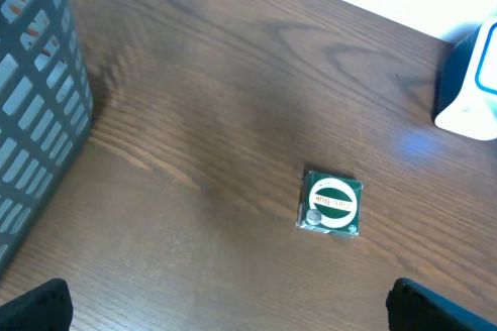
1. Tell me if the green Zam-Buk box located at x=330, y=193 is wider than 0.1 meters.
no
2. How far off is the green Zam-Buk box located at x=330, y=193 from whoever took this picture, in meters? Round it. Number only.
0.37
